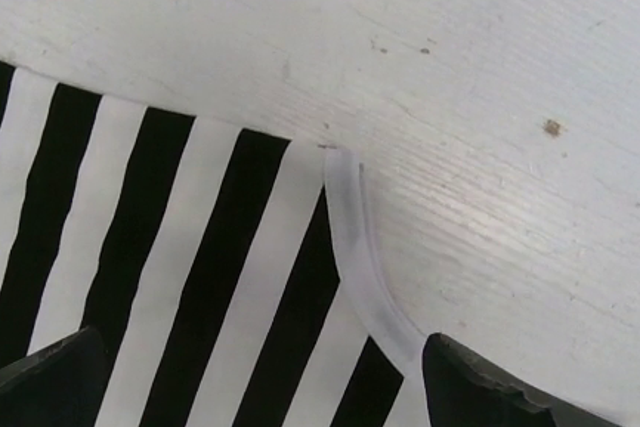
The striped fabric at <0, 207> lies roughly 154 millimeters from the fingertips.
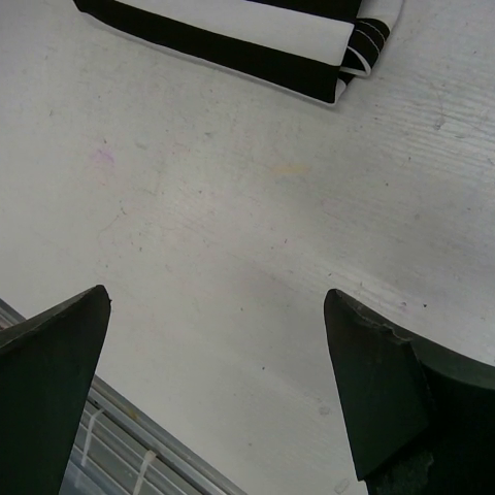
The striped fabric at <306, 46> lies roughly 143 millimeters from the fingertips.
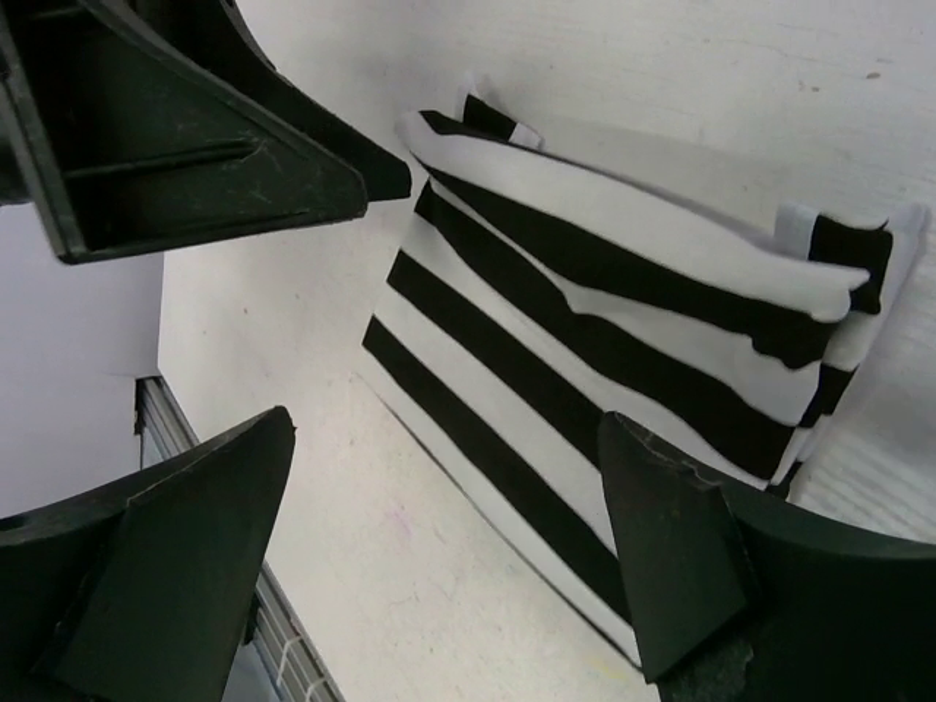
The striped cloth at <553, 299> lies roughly 113 millimeters from the fingertips.
